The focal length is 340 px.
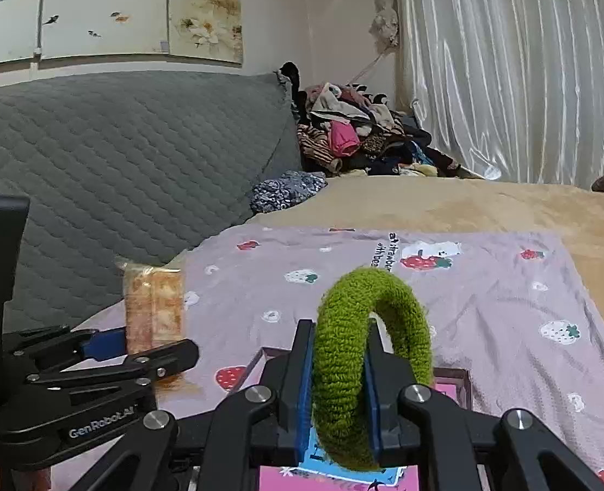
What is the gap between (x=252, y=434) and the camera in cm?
6.7

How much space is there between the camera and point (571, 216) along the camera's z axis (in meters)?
0.867

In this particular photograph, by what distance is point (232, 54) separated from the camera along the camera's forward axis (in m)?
1.555

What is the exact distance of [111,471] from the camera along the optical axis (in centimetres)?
4.9

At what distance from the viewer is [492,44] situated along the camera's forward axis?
1.798 metres

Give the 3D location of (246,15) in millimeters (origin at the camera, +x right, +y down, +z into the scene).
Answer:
(-364, -1342, 1613)

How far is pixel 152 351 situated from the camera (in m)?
0.170

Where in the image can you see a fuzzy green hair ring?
[344, 357]

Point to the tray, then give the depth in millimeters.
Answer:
(342, 488), 292 millimeters

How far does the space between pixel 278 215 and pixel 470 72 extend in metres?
1.846

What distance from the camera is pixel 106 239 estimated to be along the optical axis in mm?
758

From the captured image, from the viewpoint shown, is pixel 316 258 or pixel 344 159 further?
pixel 344 159

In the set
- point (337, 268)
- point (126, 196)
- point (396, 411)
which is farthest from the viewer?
point (126, 196)

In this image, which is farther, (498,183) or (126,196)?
(498,183)

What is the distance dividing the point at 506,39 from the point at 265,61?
174.3cm

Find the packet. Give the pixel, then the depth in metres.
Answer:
(152, 314), 0.196 metres

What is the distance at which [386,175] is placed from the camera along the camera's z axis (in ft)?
5.698

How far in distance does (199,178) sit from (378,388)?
1.108 meters

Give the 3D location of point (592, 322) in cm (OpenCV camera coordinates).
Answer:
(49.7, 13.8, 40.3)

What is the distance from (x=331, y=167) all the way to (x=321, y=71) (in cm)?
126.1
